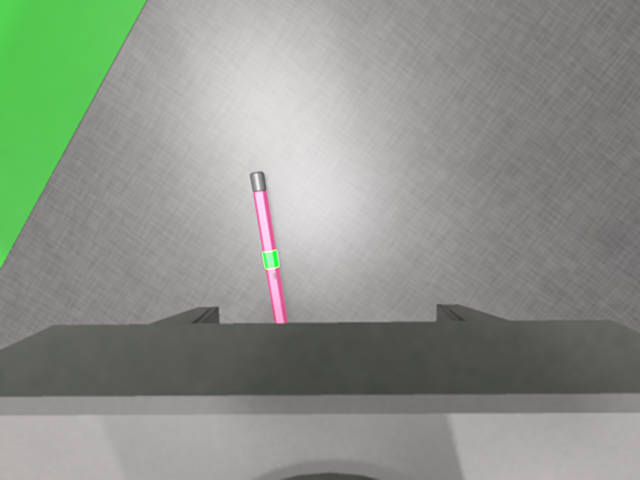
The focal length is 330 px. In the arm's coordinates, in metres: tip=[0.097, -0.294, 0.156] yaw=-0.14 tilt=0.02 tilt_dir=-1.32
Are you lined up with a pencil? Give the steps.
Pencil: at (268, 246)
Going straight down, the gripper lands at: (325, 270)
Offset right in the image ≈ -0.038 m
Offset up in the image ≈ 0.019 m
Image right, in the arm's axes = (cos(yaw), sin(yaw)) = (cos(-0.14), sin(-0.14)) = (0.990, -0.140)
Image up, in the arm's axes = (-sin(yaw), cos(yaw)) = (0.140, 0.990)
Move = offset right * image right + offset up * image up = -0.038 * (0.990, -0.140) + 0.019 * (0.140, 0.990) = (-0.035, 0.024) m
New position = tip + move = (0.097, -0.294) + (-0.035, 0.024) = (0.062, -0.270) m
Distance to move = sqrt((-0.035)^2 + 0.024^2) = 0.042 m
Lined up (within 0.02 m)? 0.042 >= 0.02, so no
